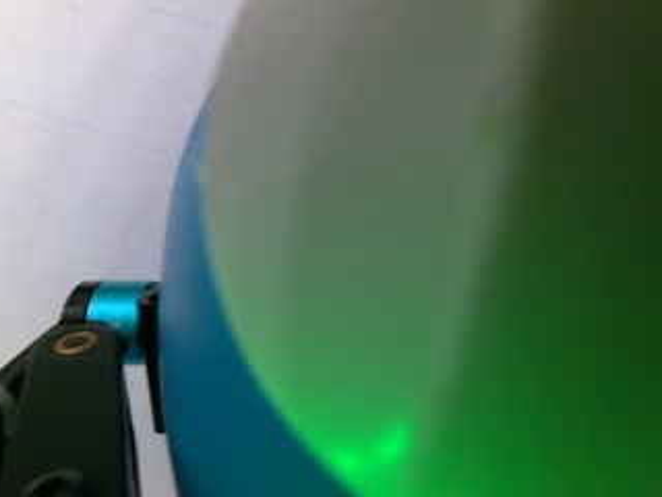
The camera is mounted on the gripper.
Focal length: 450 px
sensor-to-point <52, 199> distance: 20.3cm
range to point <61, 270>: 19.7cm
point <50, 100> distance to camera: 21.2cm
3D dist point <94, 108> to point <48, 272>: 8.2cm
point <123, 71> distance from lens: 21.9cm
